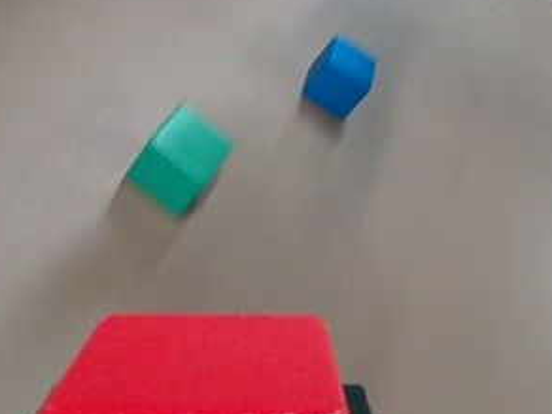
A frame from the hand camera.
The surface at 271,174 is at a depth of 62.5 centimetres.
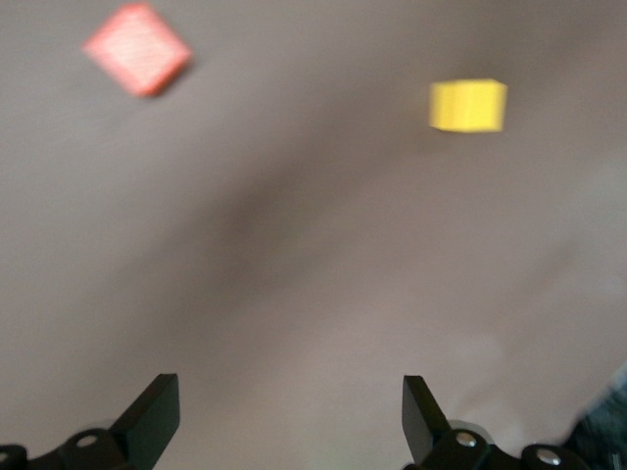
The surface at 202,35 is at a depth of 34.4 centimetres.
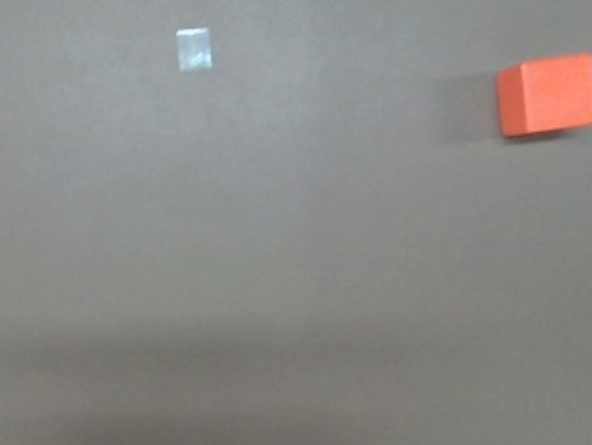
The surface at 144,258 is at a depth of 57.6 centimetres.
